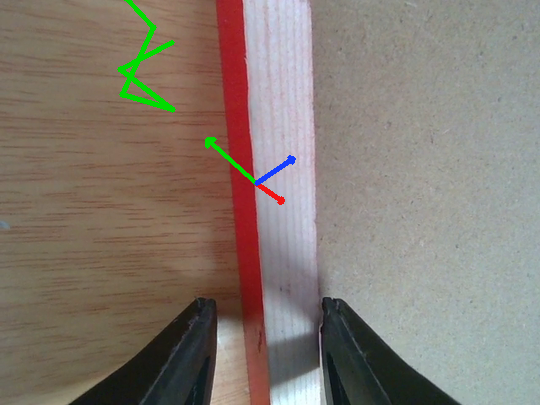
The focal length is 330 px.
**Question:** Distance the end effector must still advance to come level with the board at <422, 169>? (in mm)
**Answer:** 27 mm or so.

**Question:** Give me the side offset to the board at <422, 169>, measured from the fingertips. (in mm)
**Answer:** 48 mm to the right.

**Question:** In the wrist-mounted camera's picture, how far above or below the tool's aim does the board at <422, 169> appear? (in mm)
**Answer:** You need 36 mm up.

